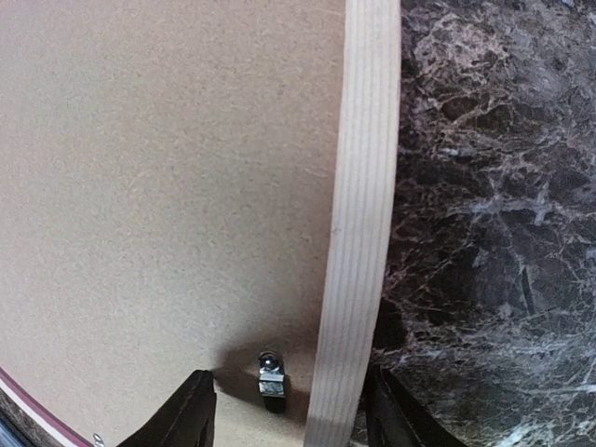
distance from camera to the spot at pixel (x=309, y=384)? No need to be exact.
Answer:
It's about 10 centimeters away.
what depth is the spot at pixel (x=332, y=25) at
No need to be exact.
Answer:
Somewhere near 9 centimeters.
Which object has the greater depth, the spot at pixel (x=324, y=348) or the spot at pixel (x=49, y=61)?
Answer:
The spot at pixel (x=49, y=61), by depth.
Give me the direct distance from the spot at pixel (x=324, y=348) to the spot at pixel (x=309, y=384). No need to be exact.
Answer:
Looks like 2 centimeters.
What depth does the camera see the spot at pixel (x=294, y=96) at? No need to be exact.
Answer:
9 centimeters from the camera.
Find the distance between the spot at pixel (x=481, y=287) and the spot at pixel (x=294, y=96). No need to be exact.
Answer:
Around 8 centimeters, point to point.
